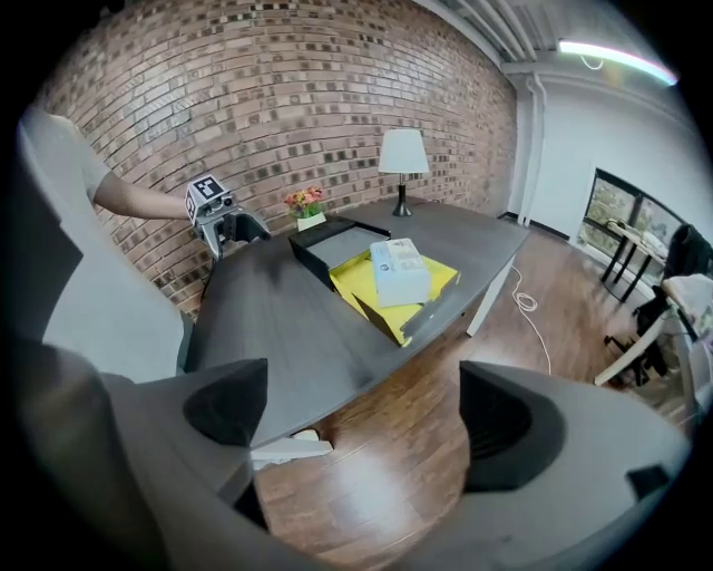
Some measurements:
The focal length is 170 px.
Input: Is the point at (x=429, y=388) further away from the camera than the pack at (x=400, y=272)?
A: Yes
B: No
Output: A
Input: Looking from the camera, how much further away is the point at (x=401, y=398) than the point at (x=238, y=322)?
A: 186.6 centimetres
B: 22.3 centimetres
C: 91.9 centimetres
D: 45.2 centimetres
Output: D
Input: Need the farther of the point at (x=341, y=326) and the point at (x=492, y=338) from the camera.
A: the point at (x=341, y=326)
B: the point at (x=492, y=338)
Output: B
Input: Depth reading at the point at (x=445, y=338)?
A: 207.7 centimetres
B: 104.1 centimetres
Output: B
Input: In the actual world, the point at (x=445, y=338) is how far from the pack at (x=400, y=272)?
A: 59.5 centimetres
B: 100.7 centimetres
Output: B
